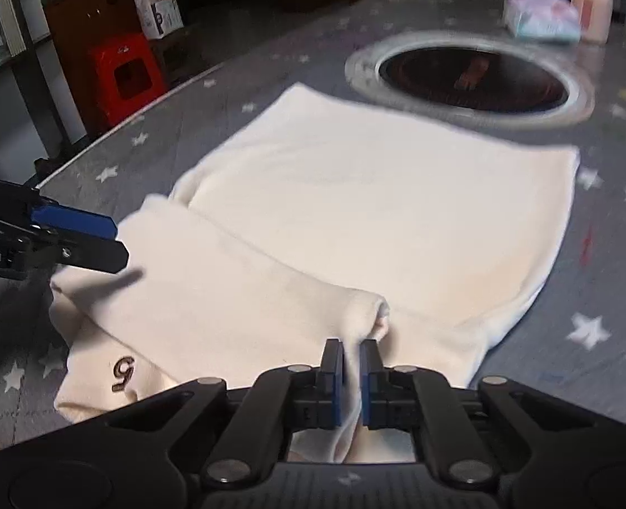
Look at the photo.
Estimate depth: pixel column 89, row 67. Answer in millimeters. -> ~1708 mm
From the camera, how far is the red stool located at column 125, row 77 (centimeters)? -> ~176 cm
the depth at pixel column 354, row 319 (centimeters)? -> ~16 cm
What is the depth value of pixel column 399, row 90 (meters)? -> ~0.42 m
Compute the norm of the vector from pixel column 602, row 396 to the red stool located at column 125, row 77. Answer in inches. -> ~85 in
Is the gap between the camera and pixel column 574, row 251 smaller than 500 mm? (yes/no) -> Yes
